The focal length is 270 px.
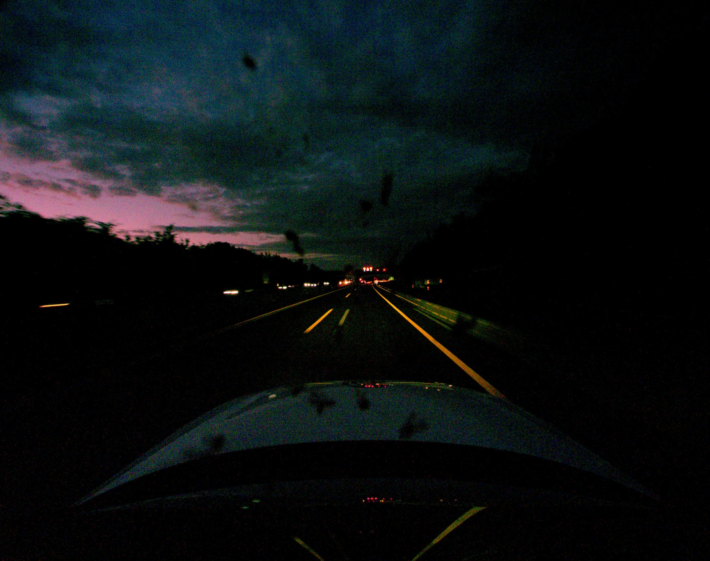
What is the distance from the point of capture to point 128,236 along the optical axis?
51.1 m

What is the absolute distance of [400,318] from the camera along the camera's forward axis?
10.6 m

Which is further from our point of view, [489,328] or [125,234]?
[125,234]

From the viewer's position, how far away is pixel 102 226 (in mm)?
44064

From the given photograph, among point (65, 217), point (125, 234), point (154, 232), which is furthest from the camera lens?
point (154, 232)

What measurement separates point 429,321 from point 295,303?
437 inches

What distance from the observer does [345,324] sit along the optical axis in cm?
930

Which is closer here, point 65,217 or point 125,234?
point 65,217

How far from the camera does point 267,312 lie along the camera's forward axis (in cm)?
1314

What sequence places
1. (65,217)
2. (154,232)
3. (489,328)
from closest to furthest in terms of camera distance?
(489,328)
(65,217)
(154,232)

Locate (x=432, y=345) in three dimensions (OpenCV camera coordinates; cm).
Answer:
(177, 158, 642)

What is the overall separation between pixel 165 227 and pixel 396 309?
6992 cm

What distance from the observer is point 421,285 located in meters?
36.9

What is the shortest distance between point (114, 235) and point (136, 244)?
26.4 feet

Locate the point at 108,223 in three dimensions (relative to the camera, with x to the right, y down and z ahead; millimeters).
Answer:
(-41035, -8921, 43413)

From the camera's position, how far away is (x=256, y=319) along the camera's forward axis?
10783mm

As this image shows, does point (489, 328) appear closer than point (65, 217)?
Yes

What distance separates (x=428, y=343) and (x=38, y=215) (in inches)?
2450

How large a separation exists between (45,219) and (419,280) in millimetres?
56564

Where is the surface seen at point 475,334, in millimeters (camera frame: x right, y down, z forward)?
(2927, 1400, 6741)

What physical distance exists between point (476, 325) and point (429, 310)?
4696 millimetres

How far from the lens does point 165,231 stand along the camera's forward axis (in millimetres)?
62020

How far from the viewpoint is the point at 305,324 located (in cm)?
933
